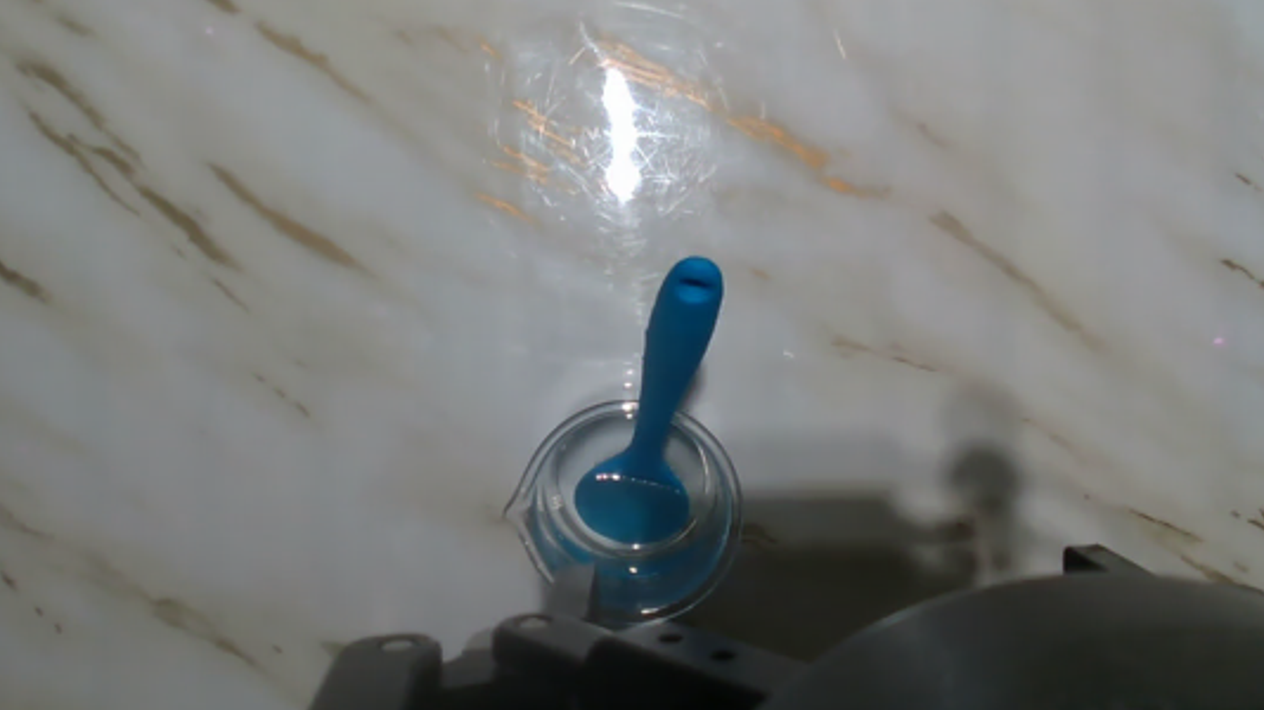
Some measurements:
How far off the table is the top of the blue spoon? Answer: It reaches 17.0 centimetres.
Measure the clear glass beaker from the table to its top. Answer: Its top is 2.2 centimetres up.
